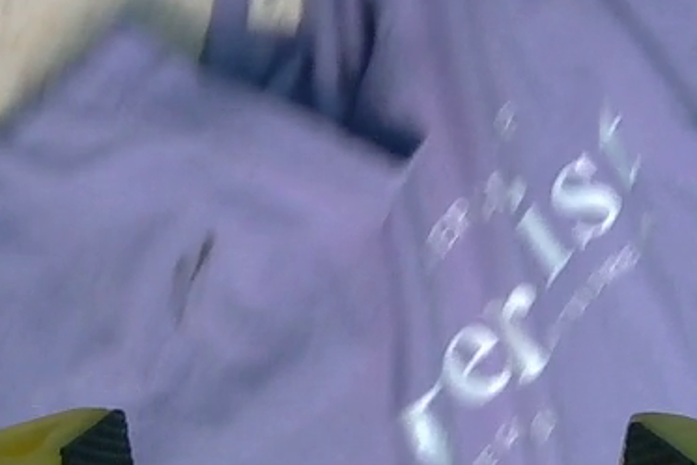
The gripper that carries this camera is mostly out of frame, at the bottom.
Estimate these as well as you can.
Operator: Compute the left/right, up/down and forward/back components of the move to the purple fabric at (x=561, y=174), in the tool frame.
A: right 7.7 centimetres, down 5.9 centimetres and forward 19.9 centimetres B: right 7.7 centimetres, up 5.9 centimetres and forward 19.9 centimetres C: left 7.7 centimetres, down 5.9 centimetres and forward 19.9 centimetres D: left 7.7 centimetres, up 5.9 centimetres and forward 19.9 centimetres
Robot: A
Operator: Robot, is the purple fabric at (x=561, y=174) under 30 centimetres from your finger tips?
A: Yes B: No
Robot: A
